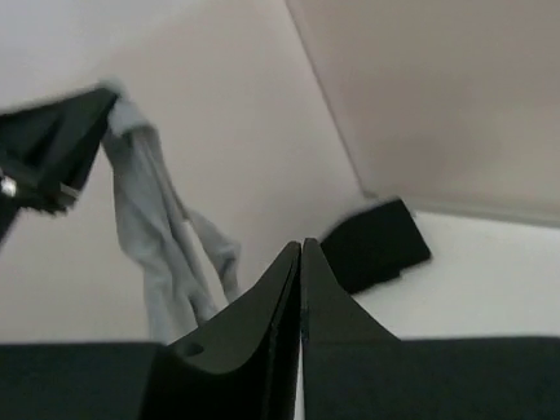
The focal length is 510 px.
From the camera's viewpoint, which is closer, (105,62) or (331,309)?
(331,309)

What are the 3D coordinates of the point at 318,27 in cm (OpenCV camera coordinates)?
(7.3, -34.4, 94.2)

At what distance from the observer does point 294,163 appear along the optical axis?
1.053 m

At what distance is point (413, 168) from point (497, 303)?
0.355 meters

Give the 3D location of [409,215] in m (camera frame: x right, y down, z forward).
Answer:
(0.254, 0.010, 0.983)

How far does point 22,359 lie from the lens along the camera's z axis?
0.035 meters

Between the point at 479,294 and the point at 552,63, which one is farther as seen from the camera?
the point at 479,294

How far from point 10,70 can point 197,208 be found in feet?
1.163

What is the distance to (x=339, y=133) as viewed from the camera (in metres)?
1.118

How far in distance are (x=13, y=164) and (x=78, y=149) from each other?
0.040 m

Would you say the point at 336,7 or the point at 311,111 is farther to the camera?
the point at 311,111

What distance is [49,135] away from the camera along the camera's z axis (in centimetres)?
35.5

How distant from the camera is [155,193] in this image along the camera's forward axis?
362mm

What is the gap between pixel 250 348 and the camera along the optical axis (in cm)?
7.6

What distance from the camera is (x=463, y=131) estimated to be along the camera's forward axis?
2.884 feet

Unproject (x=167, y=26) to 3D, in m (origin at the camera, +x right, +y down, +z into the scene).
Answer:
(-0.181, -0.296, 0.820)

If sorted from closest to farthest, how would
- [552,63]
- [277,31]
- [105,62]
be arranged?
[552,63]
[105,62]
[277,31]

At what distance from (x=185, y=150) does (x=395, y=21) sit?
41.3cm

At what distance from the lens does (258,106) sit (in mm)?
970

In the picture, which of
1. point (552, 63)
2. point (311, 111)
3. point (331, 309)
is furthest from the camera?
point (311, 111)

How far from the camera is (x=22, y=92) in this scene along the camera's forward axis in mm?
706

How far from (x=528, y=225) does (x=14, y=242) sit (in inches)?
32.21

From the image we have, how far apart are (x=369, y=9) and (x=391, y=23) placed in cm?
4.6
